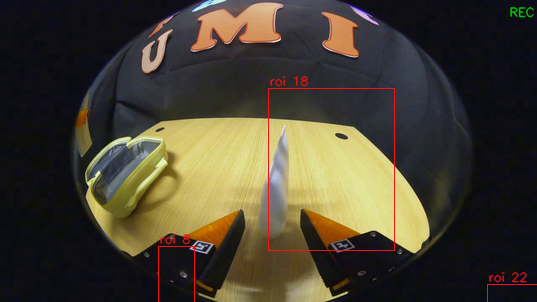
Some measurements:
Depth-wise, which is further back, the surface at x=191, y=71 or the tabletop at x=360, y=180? surface at x=191, y=71
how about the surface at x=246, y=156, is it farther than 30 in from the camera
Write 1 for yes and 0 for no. 0
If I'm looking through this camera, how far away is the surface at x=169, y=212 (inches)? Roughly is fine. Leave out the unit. 7
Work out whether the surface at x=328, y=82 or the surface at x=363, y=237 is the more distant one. surface at x=328, y=82
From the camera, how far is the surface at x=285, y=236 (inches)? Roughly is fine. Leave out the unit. 7
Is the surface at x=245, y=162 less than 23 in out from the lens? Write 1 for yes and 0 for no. 1
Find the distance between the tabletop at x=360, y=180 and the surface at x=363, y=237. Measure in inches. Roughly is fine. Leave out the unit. 10
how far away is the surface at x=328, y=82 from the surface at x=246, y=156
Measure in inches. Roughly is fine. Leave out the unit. 18
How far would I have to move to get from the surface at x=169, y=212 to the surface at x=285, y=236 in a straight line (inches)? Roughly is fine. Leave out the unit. 8
